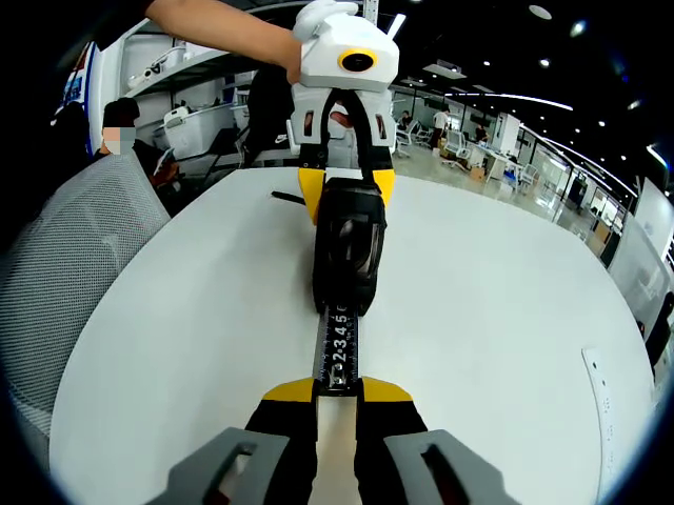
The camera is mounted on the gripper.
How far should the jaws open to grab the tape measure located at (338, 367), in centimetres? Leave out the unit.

2.2

